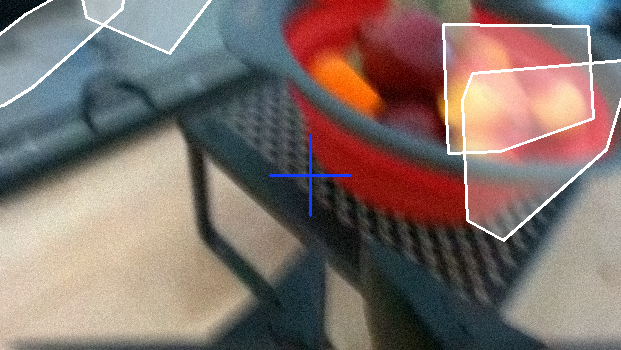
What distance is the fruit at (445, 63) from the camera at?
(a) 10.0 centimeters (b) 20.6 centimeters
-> (b)
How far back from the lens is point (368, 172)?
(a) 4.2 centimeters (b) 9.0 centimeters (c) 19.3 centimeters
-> (c)
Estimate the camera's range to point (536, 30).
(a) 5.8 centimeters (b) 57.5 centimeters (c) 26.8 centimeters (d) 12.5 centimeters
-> (c)
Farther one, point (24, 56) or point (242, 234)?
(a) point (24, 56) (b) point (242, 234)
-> (a)
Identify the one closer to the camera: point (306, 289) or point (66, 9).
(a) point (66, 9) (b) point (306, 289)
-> (b)
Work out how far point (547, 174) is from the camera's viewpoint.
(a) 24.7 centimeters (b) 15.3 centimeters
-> (b)
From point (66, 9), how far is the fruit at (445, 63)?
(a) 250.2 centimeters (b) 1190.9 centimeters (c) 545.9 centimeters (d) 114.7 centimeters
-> (a)
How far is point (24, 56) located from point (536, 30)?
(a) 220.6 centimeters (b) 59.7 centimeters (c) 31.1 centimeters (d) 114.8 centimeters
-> (a)
